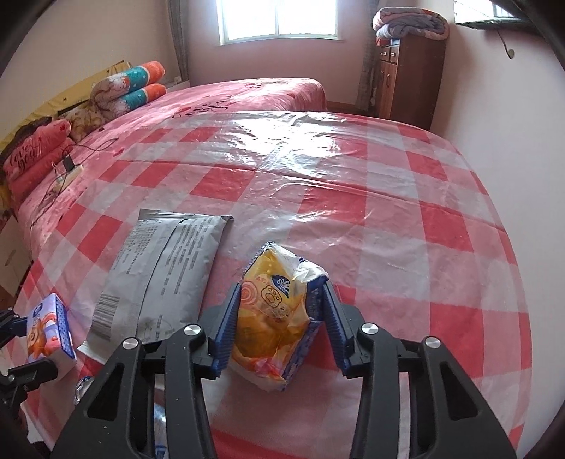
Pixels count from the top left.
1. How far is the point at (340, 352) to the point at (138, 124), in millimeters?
My estimate is 1229 millimeters.
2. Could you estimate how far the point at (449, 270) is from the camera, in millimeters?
134 millimeters or so.
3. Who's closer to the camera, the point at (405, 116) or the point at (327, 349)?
Looks like the point at (327, 349).
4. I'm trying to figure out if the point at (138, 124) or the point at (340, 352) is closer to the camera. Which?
The point at (340, 352) is closest.
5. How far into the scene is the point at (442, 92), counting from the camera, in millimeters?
The camera is 849 millimeters from the point at (442, 92).
